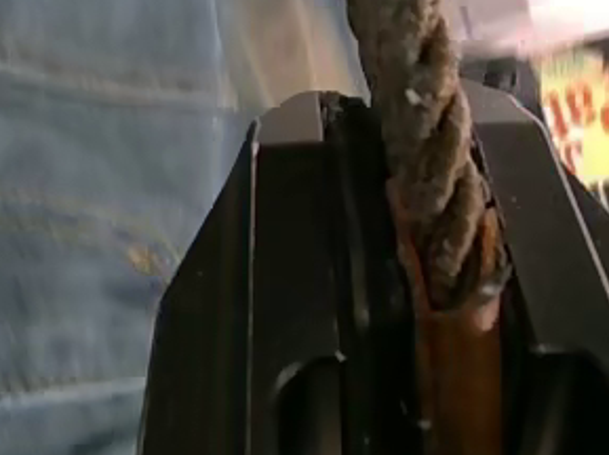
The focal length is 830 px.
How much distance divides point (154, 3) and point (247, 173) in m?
0.215

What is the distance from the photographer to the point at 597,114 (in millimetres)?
644

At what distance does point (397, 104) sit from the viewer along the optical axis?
0.205 feet

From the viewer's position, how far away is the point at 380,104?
0.064 meters

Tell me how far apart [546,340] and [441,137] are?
1.6 centimetres

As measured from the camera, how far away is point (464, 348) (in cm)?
6.1

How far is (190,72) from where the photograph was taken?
0.278 metres

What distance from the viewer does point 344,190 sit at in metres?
0.070

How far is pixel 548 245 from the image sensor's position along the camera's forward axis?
64mm

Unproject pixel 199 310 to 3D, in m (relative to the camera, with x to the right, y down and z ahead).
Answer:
(-0.008, 0.006, 0.062)

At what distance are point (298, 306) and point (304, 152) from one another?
17 millimetres

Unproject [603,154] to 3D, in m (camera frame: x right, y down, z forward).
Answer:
(0.232, -0.056, 0.637)

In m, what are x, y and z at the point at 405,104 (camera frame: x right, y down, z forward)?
(0.008, -0.009, 0.062)

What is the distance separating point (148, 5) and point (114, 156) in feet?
0.235

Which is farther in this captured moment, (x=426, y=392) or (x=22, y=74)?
(x=22, y=74)

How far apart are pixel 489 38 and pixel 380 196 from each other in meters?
0.539

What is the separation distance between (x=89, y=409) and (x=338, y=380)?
123 millimetres

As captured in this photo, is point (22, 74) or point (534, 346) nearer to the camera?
point (534, 346)

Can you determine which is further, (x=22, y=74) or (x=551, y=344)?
(x=22, y=74)

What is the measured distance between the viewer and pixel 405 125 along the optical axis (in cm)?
6.2

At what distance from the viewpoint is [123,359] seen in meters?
0.187
